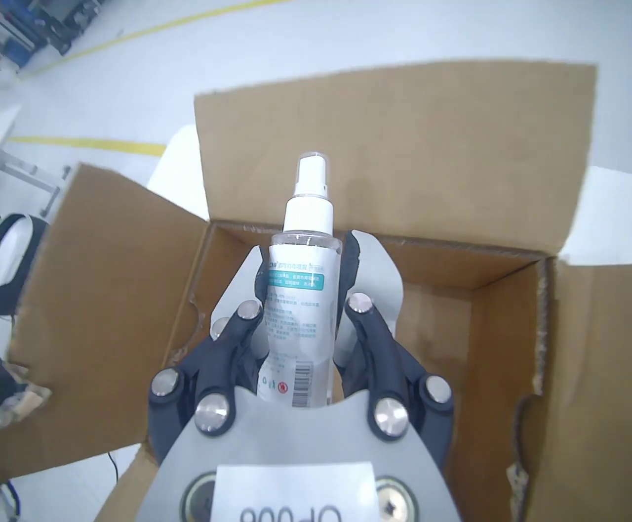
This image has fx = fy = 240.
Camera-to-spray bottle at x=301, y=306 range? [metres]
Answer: approximately 0.111 meters
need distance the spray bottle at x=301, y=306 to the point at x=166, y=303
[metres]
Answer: approximately 0.173 meters
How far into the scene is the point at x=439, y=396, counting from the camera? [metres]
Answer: approximately 0.064 meters
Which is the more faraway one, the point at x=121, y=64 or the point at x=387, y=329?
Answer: the point at x=121, y=64
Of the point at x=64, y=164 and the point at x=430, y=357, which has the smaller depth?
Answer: the point at x=430, y=357
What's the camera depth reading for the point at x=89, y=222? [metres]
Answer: approximately 0.161 meters
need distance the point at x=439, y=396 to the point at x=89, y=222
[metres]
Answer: approximately 0.224 meters
